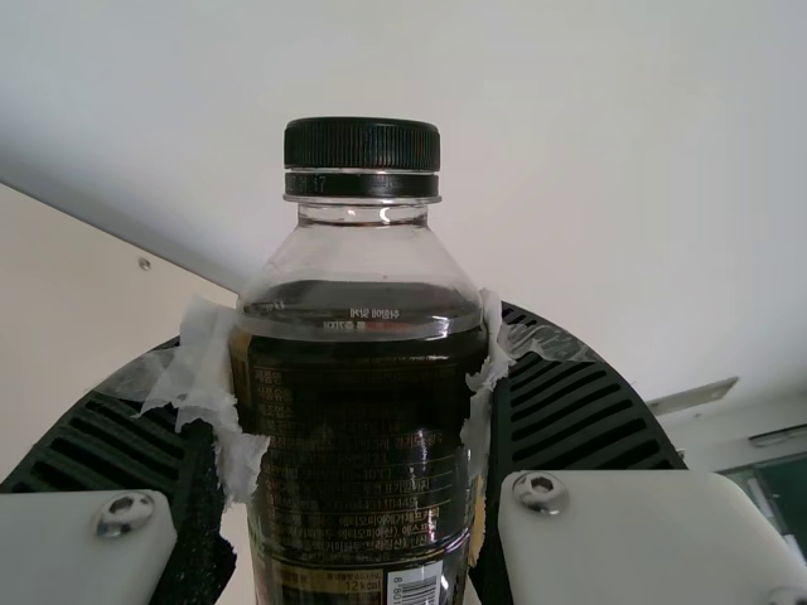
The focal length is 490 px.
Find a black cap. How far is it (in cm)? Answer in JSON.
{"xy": [359, 144], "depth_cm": 9.8}
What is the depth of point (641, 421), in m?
0.08
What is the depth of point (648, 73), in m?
0.46
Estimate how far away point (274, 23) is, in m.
0.38
